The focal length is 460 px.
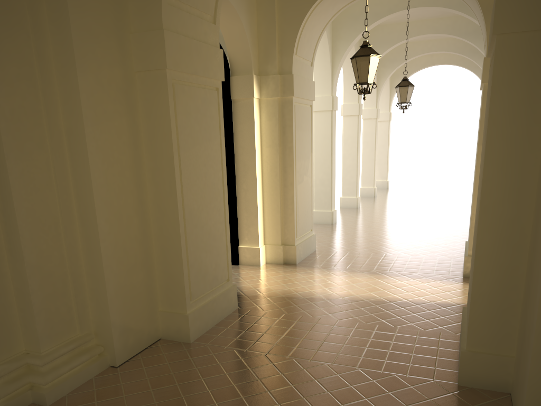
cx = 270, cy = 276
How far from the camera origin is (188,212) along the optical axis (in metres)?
6.28

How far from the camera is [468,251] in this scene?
9.07 meters

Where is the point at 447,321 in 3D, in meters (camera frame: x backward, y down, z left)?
(-7.03, 0.67, -2.69)

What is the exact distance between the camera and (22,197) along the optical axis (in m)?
4.81

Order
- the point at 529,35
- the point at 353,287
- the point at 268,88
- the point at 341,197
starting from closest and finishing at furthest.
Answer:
the point at 529,35
the point at 353,287
the point at 268,88
the point at 341,197

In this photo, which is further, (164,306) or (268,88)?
(268,88)

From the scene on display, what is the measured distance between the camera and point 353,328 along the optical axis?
22.5ft

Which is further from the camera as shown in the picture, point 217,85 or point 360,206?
point 360,206

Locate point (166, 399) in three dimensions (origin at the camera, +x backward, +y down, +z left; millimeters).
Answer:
(-5107, 1352, 1146)

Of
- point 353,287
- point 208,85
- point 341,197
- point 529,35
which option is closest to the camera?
point 529,35

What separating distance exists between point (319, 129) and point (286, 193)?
545 centimetres

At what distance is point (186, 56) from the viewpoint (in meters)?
5.89

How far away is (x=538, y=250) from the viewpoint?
4056mm

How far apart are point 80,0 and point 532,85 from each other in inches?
181

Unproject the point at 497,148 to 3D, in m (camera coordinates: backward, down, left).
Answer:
(-4.48, -1.24, -2.20)

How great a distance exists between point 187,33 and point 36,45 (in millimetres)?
1933

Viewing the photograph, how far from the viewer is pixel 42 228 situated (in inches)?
199

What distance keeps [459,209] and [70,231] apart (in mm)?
15747

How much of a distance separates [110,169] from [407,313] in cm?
485

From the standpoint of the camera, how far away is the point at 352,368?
5.68m

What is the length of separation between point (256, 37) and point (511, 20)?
6310 mm

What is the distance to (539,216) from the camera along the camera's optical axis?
4131 millimetres

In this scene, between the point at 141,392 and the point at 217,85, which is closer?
the point at 141,392
